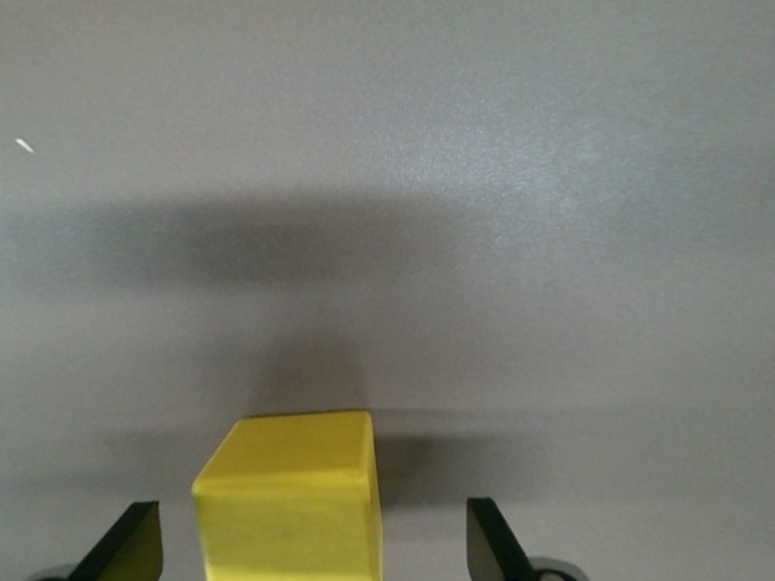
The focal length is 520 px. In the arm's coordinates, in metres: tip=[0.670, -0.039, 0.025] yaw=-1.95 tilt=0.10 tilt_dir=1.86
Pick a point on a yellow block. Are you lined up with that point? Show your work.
Yellow block: pixel (286, 491)
Spot straight below the gripper: (314, 509)
Gap right in the picture ≈ -0.005 m
Gap up in the picture ≈ 0.015 m
Picture right, in the arm's axes = (cos(yaw), sin(yaw)) = (cos(-1.95), sin(-1.95)) = (-0.370, -0.929)
Picture up, in the arm's axes = (-sin(yaw), cos(yaw)) = (0.929, -0.370)
Move = gap right · picture right + gap up · picture up = -0.005 · (-0.370, -0.929) + 0.015 · (0.929, -0.370) = (0.016, -0.001) m
New position = tip + move = (0.670, -0.039) + (0.016, -0.001) = (0.686, -0.040) m
Length of the move = √(0.016² + (-0.001)²) = 0.016 m
Lined up (within 0.02 m)? 0.016 < 0.02, so yes
